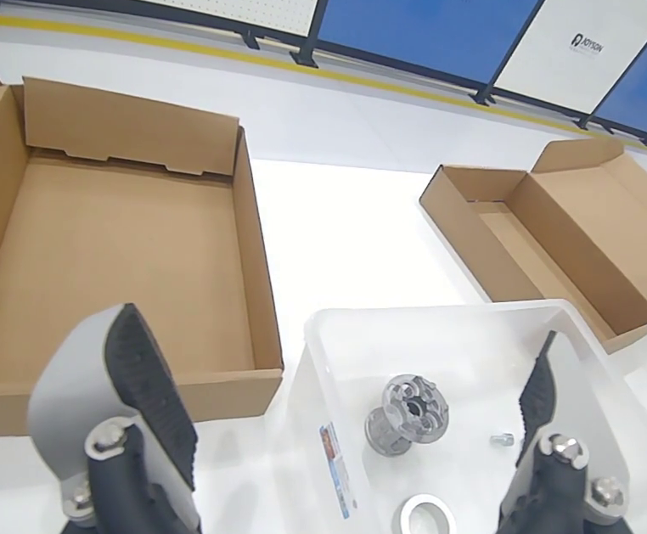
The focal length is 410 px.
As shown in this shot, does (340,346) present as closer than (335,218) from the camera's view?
Yes

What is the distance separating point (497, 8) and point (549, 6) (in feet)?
1.29

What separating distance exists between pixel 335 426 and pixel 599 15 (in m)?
3.29

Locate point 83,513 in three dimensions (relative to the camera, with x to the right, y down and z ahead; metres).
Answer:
(-0.050, 0.050, 0.076)

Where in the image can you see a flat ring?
(426, 525)

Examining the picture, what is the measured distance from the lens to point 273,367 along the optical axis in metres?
0.30

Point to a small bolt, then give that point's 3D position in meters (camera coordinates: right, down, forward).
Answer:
(501, 441), at (0.176, 0.171, 0.379)

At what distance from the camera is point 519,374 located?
17.75 inches

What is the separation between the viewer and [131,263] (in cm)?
38.7

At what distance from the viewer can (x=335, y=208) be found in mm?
554

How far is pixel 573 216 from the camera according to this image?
2.042 ft

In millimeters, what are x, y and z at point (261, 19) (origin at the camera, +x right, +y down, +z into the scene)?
(-290, -1160, 2023)

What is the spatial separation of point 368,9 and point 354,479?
2350 millimetres

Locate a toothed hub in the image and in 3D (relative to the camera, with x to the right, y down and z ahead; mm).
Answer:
(406, 410), at (68, 116, 318)

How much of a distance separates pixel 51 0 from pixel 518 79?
8.521 ft

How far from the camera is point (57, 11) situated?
5.844 feet

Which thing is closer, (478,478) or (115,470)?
(115,470)

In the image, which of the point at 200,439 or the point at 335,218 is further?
the point at 335,218

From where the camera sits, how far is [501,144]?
2416 mm

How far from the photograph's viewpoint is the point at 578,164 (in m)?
0.71
